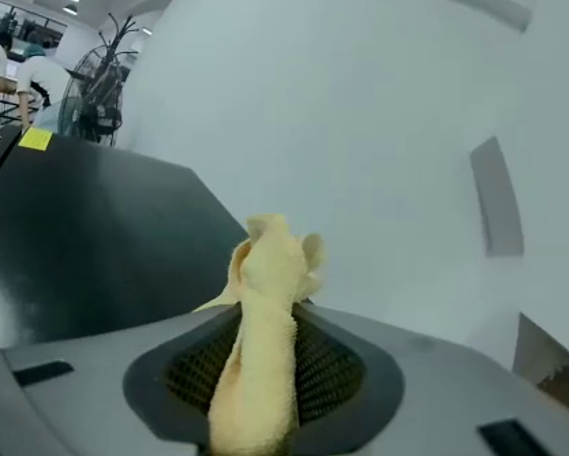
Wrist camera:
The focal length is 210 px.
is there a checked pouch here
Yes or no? No.
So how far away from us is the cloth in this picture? 3.8 in.
